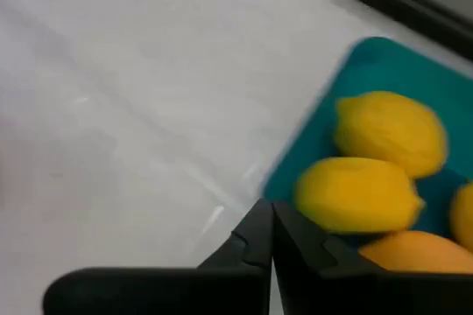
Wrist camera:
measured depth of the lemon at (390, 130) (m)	0.152
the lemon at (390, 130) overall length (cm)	6.3
